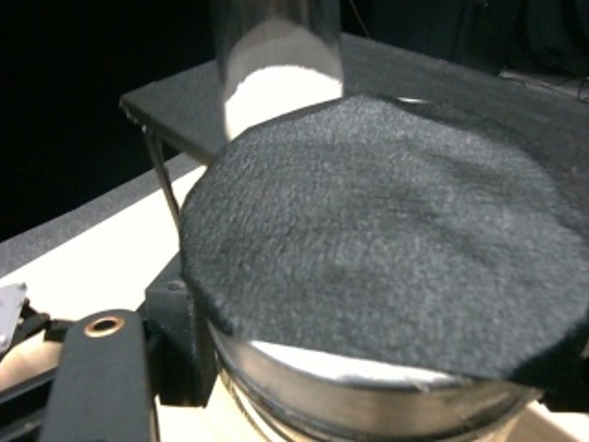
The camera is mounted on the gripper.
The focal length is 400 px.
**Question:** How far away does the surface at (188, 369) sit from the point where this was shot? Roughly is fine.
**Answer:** around 3 inches

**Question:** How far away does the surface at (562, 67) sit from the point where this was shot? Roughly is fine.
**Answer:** around 73 inches

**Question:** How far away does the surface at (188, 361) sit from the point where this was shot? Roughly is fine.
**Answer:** around 3 inches

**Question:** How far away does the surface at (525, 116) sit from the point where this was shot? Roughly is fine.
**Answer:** around 10 inches

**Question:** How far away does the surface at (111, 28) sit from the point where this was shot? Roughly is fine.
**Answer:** around 45 inches

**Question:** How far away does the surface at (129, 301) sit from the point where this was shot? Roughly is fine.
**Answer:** around 17 inches

